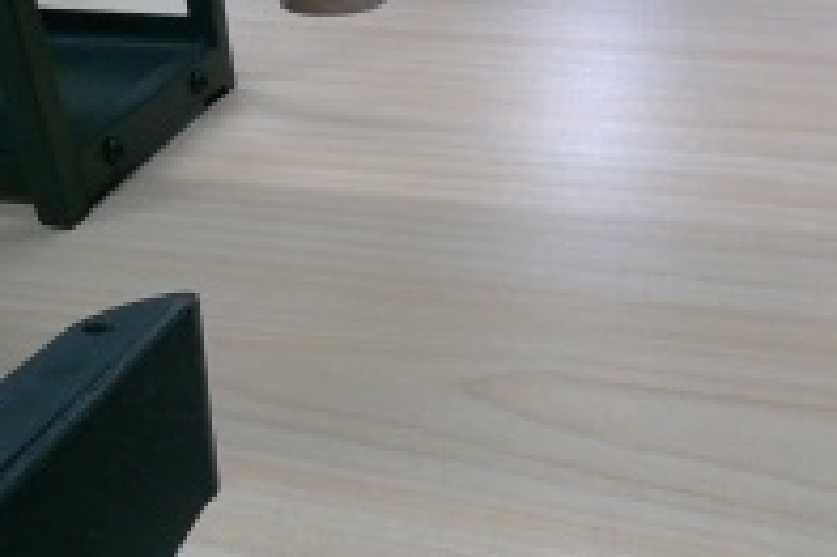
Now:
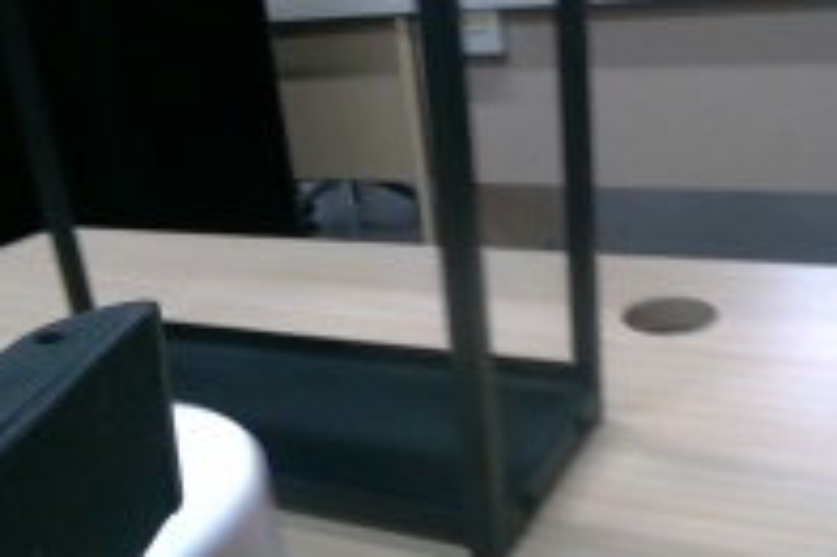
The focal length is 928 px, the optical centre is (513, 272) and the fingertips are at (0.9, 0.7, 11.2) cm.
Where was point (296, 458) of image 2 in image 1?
out of view
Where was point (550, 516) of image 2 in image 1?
[149, 173]
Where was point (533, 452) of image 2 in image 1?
[122, 104]
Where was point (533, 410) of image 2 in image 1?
[129, 65]
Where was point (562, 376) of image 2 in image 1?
[177, 34]
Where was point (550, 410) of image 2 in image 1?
[154, 66]
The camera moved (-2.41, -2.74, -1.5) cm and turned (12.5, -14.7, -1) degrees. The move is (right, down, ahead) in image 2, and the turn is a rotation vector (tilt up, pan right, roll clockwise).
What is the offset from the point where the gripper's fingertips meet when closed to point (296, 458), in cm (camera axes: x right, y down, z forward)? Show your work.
Same point in image 1: out of view, so can't triangulate
Depth ≈ 18.1 cm
Right of the camera = (x - centre x) × depth / focal length = (296 - 513) × 18.1 / 928 = -4.2 cm
Down from the camera = (y - centre y) × depth / focal length = (458 - 272) × 18.1 / 928 = 3.6 cm
Offset = (right, down, depth) - fingertips = (-4.2, 3.6, 18.1) - (0.9, 0.7, 11.2) = (-5.1, 2.9, 6.9) cm
Between the fingers? no
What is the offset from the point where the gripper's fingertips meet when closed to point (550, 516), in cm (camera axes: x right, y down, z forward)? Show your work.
Same point in image 1: (149, 173)
Lens distortion: small
Without the rotation = (149, 173) rotated by (-12.5, 14.7, 1) degrees = (404, 373)
Disparity in x = 404 - 550 = -146 px
Pixels from centre = 404 - 513 = -109 px
Depth = (focal length × move right - pixels from centre × move ahead) / disparity = (928 × (-2.41) - (-109) × (-1.5)) / (-146) = (-2236.48 - 163.5) / (-146) = -2399.98 / (-146) = 16.4 cm
Right of the camera = (x - centre x) × depth / focal length = (550 - 513) × 16.4 / 928 = 0.7 cm
Down from the camera = (y - centre y) × depth / focal length = (516 - 272) × 16.4 / 928 = 4.3 cm
Offset = (right, down, depth) - fingertips = (0.7, 4.3, 16.4) - (0.9, 0.7, 11.2) = (-0.2, 3.6, 5.2) cm
Between the fingers? no
